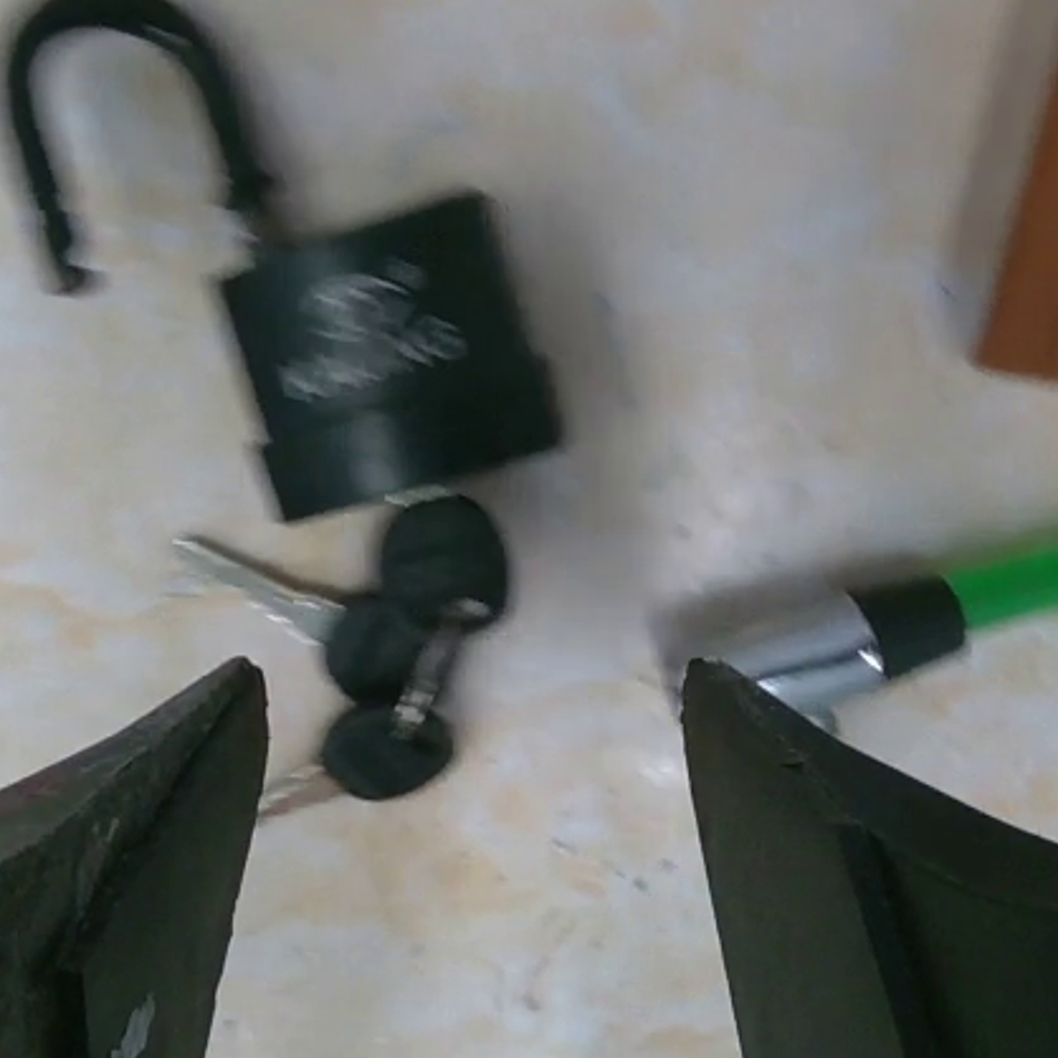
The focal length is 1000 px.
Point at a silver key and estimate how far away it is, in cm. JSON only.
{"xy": [307, 611], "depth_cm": 21.1}
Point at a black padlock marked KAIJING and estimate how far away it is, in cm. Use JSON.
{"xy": [396, 375], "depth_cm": 17.3}
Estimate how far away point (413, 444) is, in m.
0.176
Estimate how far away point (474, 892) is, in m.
0.228
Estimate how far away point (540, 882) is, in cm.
22.7
